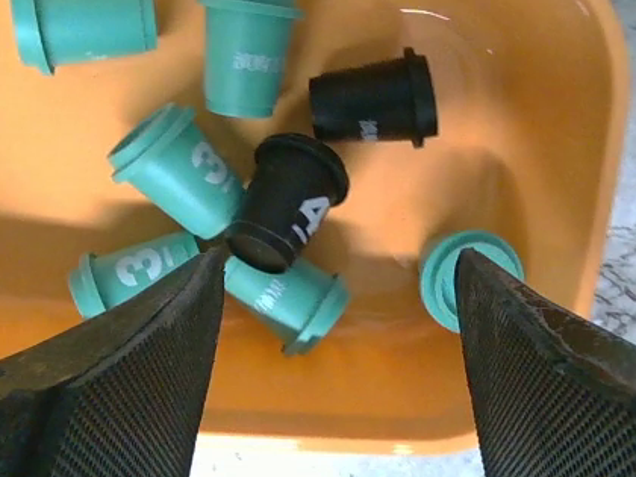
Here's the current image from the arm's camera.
The shallow orange plastic storage basket at x=586, y=58 is at a depth of eighteen centimetres.
The real-world distance between the shallow orange plastic storage basket at x=586, y=58 and the point at x=296, y=65 is approximately ten centimetres.
A string stretched from the point at x=505, y=167 to the point at x=283, y=235 would measure ten centimetres.
The point at x=501, y=415 and the point at x=362, y=149 are fifteen centimetres apart.
The estimated distance from the point at x=185, y=77 to the point at x=362, y=289 is eleven centimetres.
